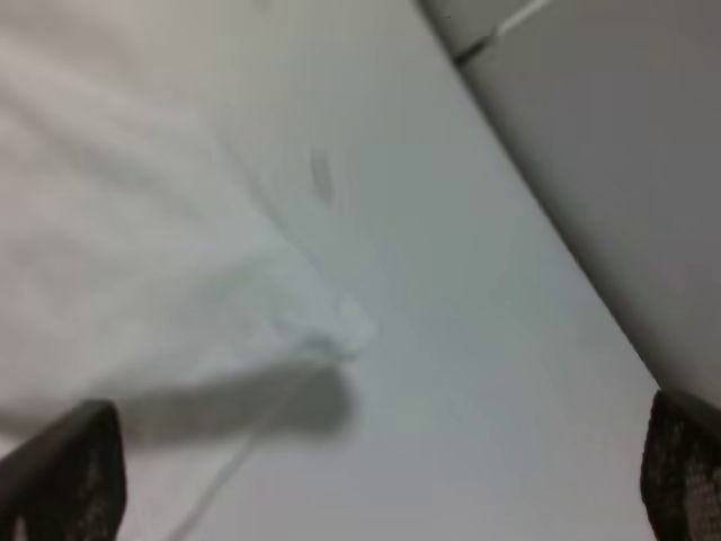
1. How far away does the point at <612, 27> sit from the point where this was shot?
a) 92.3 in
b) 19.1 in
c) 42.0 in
b
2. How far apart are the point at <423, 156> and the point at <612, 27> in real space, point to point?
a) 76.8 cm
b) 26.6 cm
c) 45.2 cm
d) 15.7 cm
d
